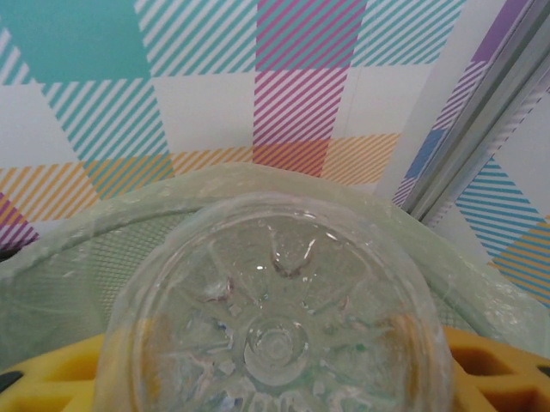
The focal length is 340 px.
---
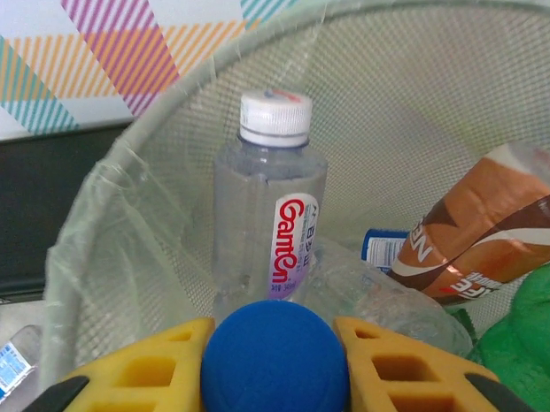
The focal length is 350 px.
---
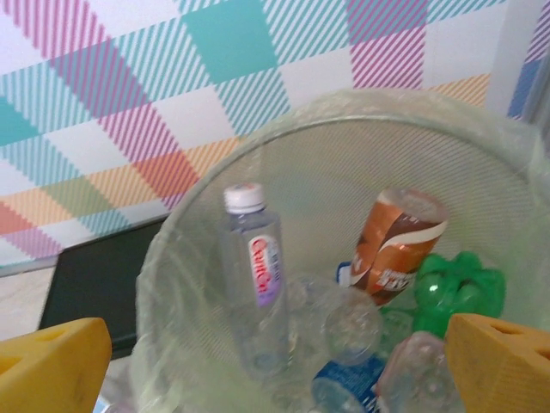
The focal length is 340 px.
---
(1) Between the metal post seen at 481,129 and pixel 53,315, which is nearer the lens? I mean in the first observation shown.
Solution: pixel 53,315
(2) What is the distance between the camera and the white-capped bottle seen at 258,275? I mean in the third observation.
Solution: about 10.8 inches
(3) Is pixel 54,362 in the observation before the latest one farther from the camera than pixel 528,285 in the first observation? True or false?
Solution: false
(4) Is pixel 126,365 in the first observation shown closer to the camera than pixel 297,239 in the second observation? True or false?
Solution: true
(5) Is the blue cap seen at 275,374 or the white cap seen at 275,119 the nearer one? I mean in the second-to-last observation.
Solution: the blue cap
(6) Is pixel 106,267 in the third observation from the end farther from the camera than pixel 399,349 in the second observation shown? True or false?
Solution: true
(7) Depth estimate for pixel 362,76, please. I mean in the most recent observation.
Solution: about 17.0 inches
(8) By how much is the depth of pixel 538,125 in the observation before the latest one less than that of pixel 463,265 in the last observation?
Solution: 2.9 inches
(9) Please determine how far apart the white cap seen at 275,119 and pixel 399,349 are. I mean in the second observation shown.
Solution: about 3.8 inches
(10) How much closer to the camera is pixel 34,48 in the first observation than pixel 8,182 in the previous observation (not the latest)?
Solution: 6.4 inches
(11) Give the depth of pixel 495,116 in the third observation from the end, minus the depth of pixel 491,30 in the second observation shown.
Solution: 7.4 inches
